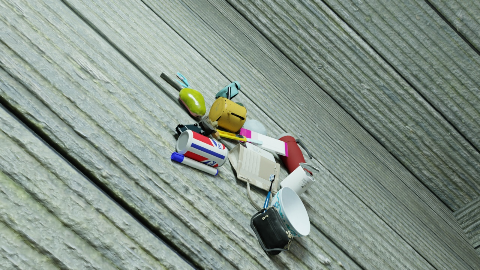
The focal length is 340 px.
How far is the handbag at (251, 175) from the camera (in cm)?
105.1
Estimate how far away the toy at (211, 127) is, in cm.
106.7
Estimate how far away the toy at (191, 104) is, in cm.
112.3
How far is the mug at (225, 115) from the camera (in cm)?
116.1
